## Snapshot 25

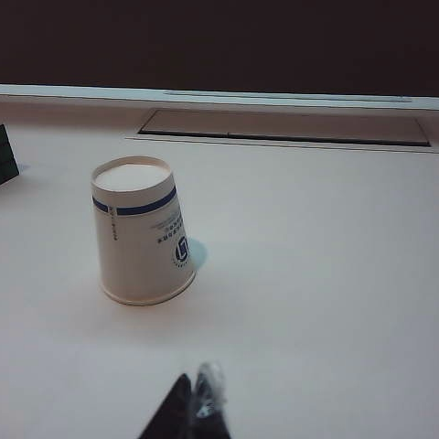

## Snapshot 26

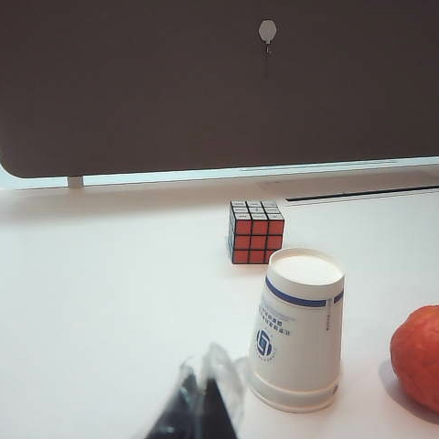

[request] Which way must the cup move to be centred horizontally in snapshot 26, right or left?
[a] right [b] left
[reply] [b] left
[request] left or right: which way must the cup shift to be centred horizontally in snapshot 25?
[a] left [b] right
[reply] [b] right
